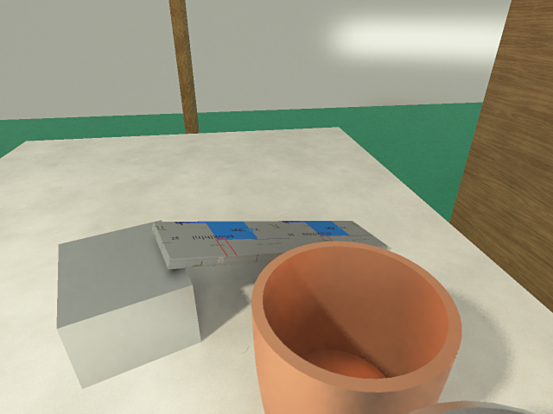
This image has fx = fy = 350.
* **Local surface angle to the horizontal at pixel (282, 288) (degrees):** 89
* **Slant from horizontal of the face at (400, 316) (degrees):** 88
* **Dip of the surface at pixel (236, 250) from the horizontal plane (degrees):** 16
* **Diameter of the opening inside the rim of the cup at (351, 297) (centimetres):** 7.6
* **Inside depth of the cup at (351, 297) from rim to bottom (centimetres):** 7.4
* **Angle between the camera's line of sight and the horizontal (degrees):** 29
